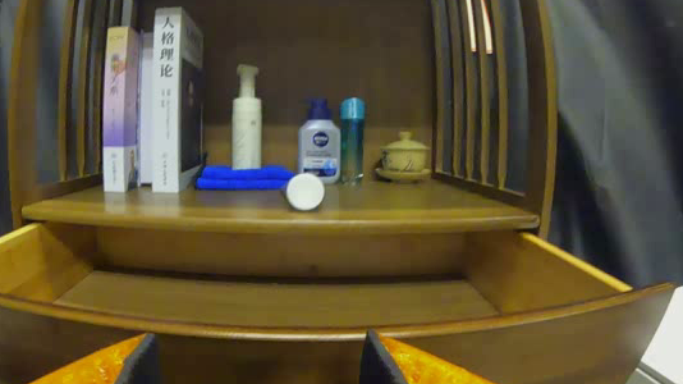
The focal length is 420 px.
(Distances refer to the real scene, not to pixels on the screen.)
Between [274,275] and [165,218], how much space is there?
0.605 ft

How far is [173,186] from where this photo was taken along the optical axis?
48.4cm

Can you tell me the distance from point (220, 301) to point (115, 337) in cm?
26.4

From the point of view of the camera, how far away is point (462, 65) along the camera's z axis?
59.6cm

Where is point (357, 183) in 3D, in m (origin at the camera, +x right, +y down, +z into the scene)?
(0.024, -0.014, 0.617)

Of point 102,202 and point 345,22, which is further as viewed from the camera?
point 345,22

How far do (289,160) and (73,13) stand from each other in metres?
0.431

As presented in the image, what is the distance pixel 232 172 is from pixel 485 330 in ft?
1.406

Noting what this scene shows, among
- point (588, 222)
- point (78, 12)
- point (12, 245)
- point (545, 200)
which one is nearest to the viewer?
point (12, 245)

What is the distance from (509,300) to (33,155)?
525 mm

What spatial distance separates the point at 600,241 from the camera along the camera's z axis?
2.967ft

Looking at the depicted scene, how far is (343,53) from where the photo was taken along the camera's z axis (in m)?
0.678

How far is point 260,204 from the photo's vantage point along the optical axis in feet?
1.432

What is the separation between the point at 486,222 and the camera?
0.386 m

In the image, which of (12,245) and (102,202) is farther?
(102,202)

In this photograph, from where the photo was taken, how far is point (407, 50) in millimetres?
689

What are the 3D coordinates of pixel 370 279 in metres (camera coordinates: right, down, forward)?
(0.038, 0.122, 0.504)

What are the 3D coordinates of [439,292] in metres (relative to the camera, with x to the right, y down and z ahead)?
(0.118, 0.134, 0.471)

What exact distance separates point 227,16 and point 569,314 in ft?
2.272

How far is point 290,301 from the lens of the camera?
431 mm

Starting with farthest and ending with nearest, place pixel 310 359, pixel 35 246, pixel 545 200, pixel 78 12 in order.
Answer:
1. pixel 78 12
2. pixel 545 200
3. pixel 35 246
4. pixel 310 359

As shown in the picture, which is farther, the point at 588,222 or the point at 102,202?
the point at 588,222

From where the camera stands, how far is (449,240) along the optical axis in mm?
514
